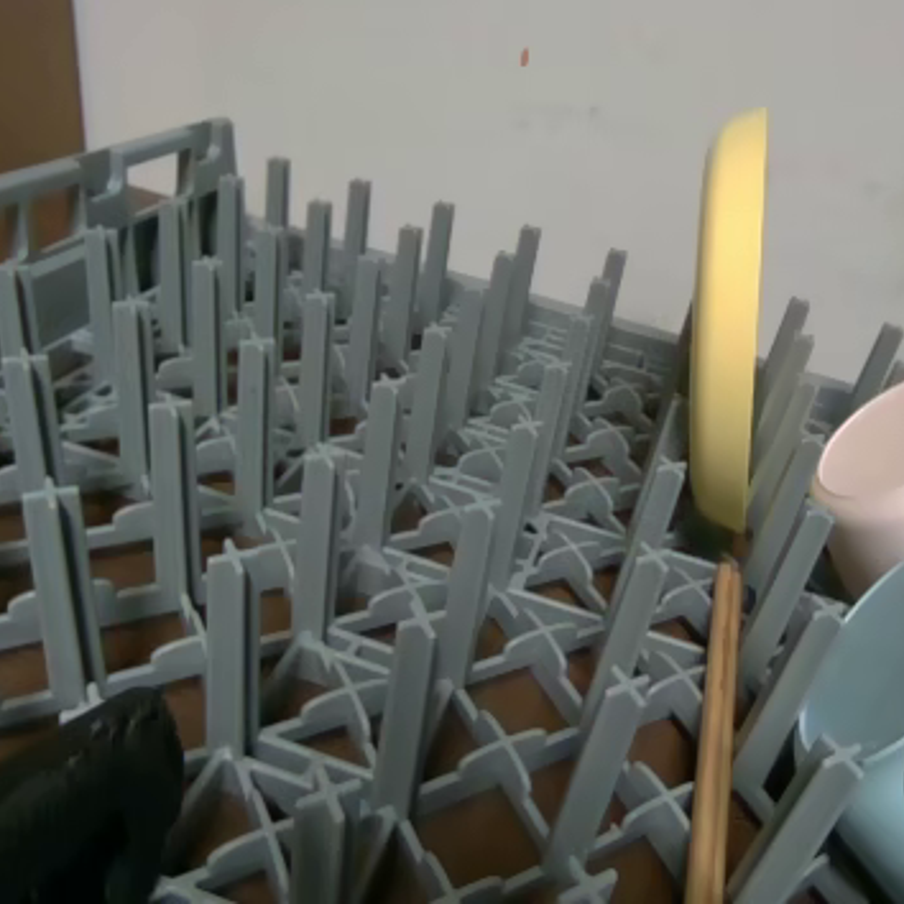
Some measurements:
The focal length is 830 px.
How far are the chopstick at (708, 841) and the yellow plate at (736, 167) from each other?
[a] 14 inches
[b] 9 inches
-> [b]
From the image, estimate how long the yellow plate at (736, 167) really is.
[a] 3 inches
[b] 2 inches
[c] 4 inches
[d] 6 inches
-> [d]
From the camera, how far is the chopstick at (708, 841)?
[a] 10 inches
[b] 6 inches
-> [a]
